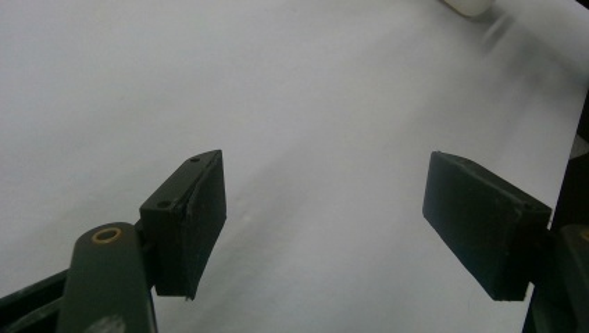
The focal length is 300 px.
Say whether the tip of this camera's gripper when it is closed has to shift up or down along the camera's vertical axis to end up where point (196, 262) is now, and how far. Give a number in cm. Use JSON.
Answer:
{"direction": "down", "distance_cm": 1.8}

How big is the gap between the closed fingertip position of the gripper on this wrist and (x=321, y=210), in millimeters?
55

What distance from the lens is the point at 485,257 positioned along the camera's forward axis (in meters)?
0.078

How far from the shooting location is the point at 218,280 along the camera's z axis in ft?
0.439

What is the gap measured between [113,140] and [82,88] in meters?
0.038

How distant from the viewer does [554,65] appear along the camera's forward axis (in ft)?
1.045

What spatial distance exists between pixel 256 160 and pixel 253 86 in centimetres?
5.4

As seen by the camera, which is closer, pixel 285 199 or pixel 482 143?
pixel 285 199

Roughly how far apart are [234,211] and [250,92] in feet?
0.261

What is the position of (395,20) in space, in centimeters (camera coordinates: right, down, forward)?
(9.4, -13.5, 27.5)

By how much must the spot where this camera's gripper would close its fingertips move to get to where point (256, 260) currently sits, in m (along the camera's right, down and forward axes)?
(-0.028, 0.038, 0.030)

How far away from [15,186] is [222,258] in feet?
0.311

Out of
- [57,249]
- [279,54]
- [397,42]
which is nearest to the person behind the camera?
[57,249]

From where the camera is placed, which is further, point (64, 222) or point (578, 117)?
point (578, 117)

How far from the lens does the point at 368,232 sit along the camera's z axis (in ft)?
0.544

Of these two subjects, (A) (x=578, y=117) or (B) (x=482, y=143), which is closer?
(B) (x=482, y=143)

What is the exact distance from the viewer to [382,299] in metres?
0.150

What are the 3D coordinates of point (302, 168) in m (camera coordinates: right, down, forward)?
(0.005, 0.002, 0.173)

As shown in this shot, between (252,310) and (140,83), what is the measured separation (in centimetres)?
13.6

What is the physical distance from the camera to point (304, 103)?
19.7cm

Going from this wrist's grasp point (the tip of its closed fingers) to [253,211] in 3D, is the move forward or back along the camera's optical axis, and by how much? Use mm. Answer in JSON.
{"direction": "forward", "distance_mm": 41}

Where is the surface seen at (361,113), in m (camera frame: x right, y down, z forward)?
(0.047, -0.036, 0.207)

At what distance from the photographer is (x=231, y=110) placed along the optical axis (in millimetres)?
179

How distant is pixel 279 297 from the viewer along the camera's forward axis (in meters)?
0.138

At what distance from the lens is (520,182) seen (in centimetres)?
21.9

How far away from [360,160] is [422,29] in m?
0.175

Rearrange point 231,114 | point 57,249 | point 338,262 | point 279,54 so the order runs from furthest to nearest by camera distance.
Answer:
point 279,54 → point 231,114 → point 338,262 → point 57,249
